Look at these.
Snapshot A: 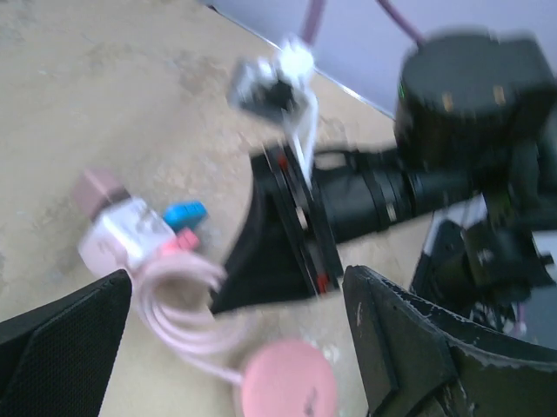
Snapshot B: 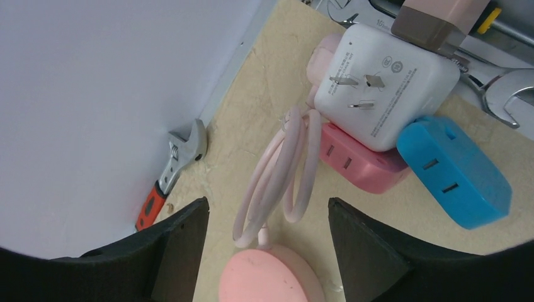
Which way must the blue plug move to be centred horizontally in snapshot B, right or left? Left
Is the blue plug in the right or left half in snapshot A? Left
